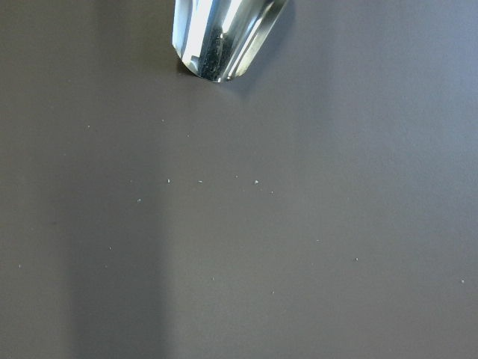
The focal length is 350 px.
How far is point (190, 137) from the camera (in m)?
0.316
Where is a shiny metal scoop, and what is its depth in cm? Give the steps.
Pixel: (219, 35)
Edges: (172, 41), (264, 41)
Size in the image = 264 - 172 = 92 px
True size ~ 7.7 cm
Distance from the camera = focal length * true size / size in the image = 350 * 7.7 / 92 = 29.3 cm
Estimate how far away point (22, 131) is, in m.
0.308
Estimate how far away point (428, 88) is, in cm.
32.6
